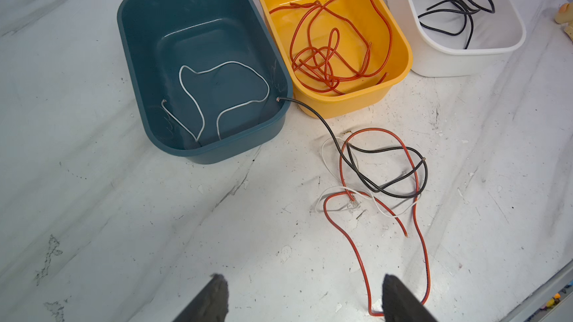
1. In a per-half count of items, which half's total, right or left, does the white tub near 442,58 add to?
right
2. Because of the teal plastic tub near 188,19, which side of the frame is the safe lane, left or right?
right
